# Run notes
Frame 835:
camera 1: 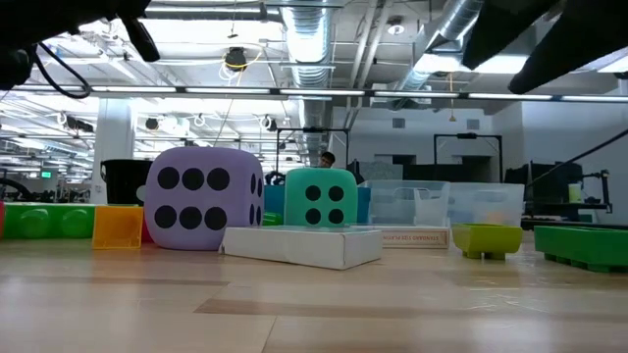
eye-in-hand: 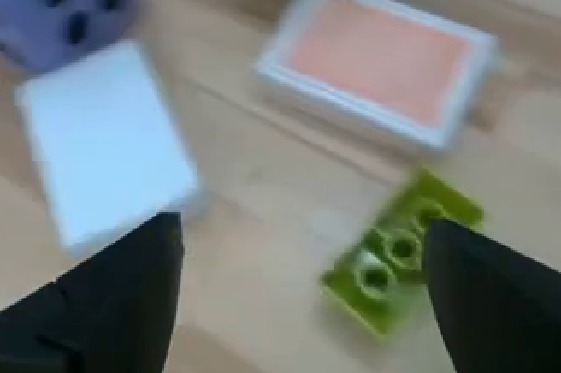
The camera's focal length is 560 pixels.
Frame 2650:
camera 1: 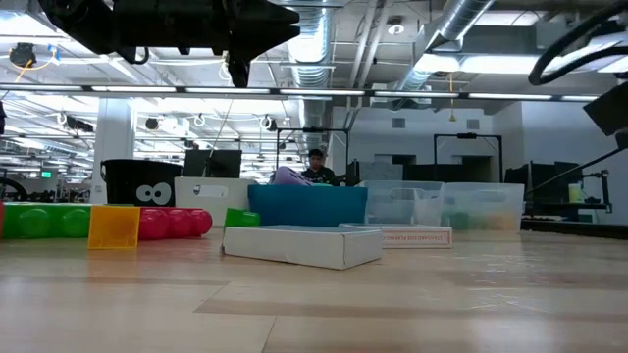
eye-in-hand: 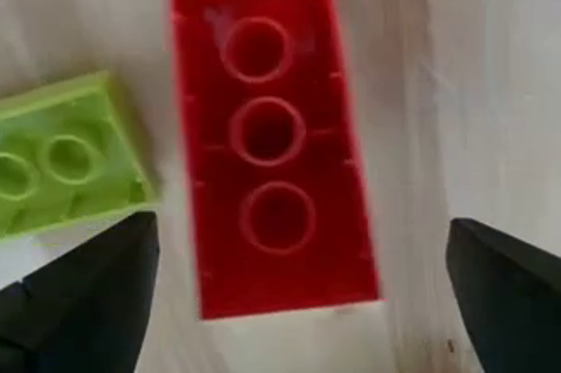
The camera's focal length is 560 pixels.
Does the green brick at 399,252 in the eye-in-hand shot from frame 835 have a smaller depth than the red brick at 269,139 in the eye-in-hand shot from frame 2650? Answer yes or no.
no

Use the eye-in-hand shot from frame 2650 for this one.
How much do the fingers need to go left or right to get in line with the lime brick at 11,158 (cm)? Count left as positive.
6.8

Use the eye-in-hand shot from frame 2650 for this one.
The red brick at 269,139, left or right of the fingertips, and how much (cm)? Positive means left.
0.8

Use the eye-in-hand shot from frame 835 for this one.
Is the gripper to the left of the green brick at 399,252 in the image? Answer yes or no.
yes

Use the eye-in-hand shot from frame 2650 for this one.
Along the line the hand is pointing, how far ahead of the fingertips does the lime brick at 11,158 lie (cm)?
2.6

